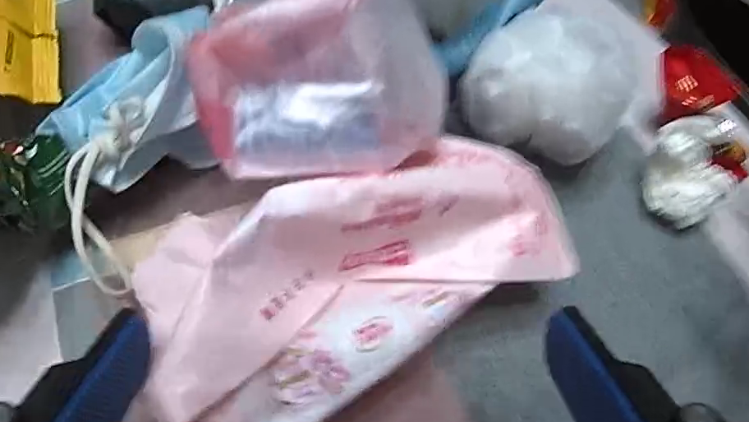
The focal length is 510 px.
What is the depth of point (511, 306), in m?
0.175
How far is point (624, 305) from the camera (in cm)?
17.7
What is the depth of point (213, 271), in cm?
12.1
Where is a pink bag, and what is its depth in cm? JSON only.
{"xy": [358, 279], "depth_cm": 13.8}
